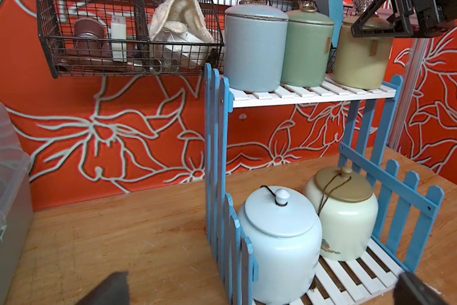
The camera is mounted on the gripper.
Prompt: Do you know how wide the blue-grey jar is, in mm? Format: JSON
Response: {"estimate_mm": 71}

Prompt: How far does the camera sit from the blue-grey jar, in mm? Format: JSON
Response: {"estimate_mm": 299}

